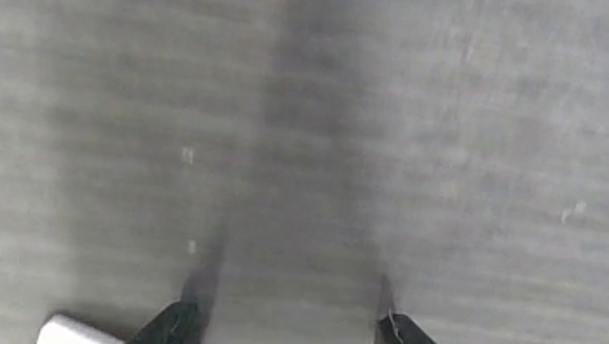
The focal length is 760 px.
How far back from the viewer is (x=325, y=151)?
137 millimetres

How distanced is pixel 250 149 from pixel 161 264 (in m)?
0.029

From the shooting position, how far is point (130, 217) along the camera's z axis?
14.1 centimetres

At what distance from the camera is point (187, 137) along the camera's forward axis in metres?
0.135

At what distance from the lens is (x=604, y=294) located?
0.152m

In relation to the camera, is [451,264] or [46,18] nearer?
[46,18]

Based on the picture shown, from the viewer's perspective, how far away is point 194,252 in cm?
14.4

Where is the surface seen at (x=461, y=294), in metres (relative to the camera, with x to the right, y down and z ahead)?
(0.032, 0.025, 0.151)

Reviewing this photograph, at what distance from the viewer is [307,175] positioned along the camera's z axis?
13.9 cm

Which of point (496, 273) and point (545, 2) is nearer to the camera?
point (545, 2)

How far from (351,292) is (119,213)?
48 millimetres

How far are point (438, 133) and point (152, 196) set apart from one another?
2.10 inches

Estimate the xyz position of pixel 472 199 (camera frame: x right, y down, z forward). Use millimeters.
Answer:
(32, 5, 143)

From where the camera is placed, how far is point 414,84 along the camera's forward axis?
13.3 centimetres

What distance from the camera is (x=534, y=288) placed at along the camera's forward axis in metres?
0.151

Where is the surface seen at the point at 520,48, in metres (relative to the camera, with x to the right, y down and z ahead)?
(0.037, -0.021, 0.132)

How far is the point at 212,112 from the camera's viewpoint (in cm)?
13.4

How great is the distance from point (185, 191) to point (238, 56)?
0.027 m

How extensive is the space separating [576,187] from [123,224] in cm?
8.6
